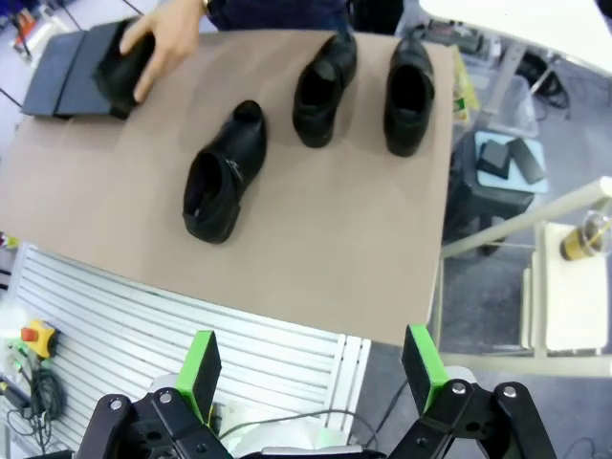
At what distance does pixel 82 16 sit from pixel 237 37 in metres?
2.56

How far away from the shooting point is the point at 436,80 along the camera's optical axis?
594mm

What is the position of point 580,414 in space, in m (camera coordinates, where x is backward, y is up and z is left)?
(-1.076, -0.817, -1.267)

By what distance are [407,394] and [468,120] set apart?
1.22m

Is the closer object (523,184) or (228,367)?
(228,367)

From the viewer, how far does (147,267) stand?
0.58m

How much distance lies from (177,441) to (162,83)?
79.6 cm

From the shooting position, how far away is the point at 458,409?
0.277 ft

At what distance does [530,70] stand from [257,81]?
1750 mm

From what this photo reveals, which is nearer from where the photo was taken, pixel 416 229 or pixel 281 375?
pixel 416 229

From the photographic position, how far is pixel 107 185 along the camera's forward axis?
650 millimetres

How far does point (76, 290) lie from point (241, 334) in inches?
18.67

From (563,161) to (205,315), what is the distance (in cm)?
175.4

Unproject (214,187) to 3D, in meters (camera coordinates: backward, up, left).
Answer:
(-0.564, 0.081, 0.150)

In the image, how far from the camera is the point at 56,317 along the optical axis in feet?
2.44

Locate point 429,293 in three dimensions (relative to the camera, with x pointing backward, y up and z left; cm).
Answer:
(-50.1, -8.5, -18.9)

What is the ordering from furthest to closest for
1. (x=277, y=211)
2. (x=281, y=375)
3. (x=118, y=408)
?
1. (x=281, y=375)
2. (x=277, y=211)
3. (x=118, y=408)

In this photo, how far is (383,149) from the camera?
57.2cm

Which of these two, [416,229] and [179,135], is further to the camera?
[179,135]

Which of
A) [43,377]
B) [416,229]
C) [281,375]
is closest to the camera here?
[416,229]

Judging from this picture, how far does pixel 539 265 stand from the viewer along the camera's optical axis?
0.71 m

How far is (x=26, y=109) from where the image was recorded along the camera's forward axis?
712mm

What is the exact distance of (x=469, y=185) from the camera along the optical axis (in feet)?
3.26
